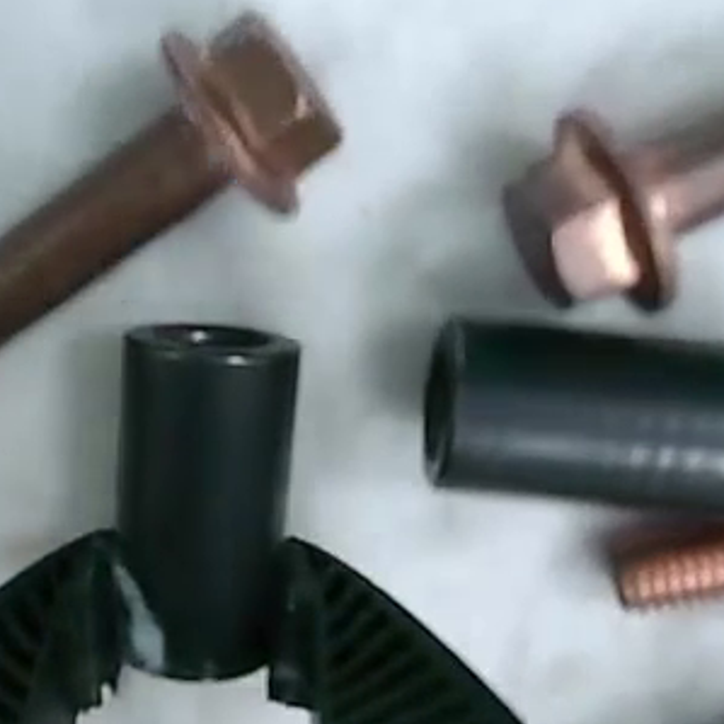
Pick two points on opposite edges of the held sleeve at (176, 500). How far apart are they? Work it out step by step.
Real span ≈ 1.6 cm
Endpoints: (117, 497), (284, 506)
Span in the image = √((284 − 117)² + (506 − 497)²) = 167 px
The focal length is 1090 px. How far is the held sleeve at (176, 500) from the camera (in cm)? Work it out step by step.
Depth = focal length × real span ÷ span in the image = 1090 × 1.6 ÷ 167 = 10.4 cm
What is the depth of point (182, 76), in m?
0.09
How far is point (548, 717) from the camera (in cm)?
11.9
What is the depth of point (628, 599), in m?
0.11
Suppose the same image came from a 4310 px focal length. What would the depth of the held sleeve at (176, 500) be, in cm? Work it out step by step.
Depth = focal length × real span ÷ span in the image = 4310 × 1.6 ÷ 167 = 41.3 cm
